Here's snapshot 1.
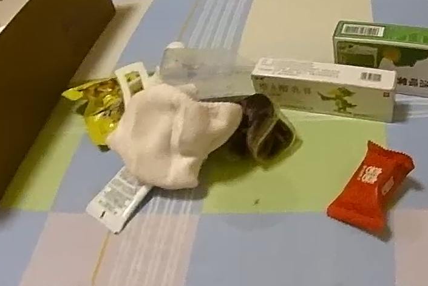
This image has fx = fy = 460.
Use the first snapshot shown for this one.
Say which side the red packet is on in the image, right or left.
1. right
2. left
1.
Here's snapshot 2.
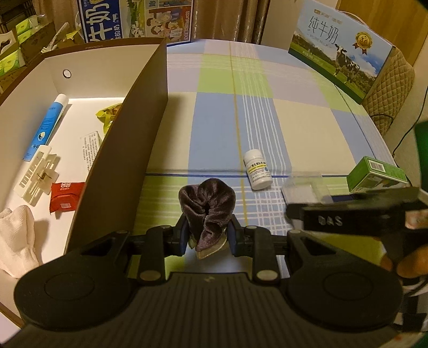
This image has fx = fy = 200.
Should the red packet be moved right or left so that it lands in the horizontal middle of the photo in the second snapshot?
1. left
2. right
2.
